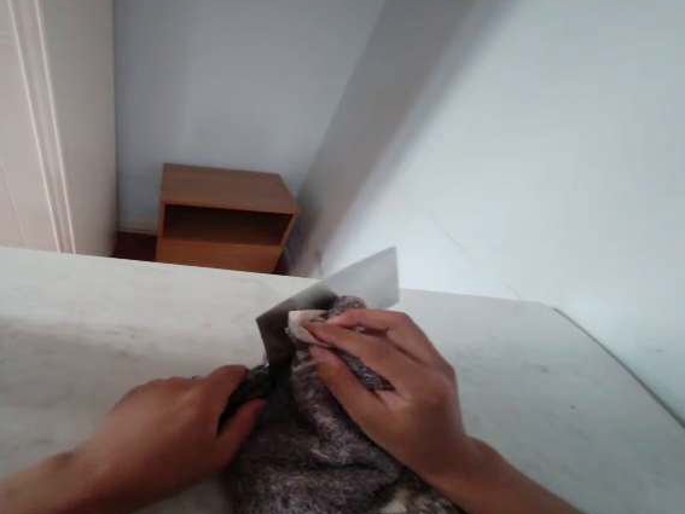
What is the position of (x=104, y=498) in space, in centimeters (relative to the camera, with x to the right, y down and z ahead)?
(-11.2, 15.9, 15.3)

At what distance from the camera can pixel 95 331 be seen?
0.291m

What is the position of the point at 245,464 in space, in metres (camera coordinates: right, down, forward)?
(-0.059, 0.175, 0.224)

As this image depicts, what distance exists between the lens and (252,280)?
44.2 centimetres

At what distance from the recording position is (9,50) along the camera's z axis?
20.76 inches

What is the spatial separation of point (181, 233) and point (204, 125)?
23.90 inches

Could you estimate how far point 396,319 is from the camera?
25.6cm

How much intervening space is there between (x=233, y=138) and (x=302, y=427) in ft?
4.925

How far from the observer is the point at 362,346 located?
239 mm

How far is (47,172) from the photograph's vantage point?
69.3 centimetres

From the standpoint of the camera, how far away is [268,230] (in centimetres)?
133.4

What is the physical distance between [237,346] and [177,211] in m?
1.003

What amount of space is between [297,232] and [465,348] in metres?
1.213

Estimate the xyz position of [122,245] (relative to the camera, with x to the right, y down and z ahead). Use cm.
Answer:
(-109.8, -8.6, 170.2)

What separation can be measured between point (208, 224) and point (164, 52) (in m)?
0.822

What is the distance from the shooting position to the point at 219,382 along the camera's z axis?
226 millimetres

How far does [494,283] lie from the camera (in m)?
0.733

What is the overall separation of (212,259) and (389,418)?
1213 mm
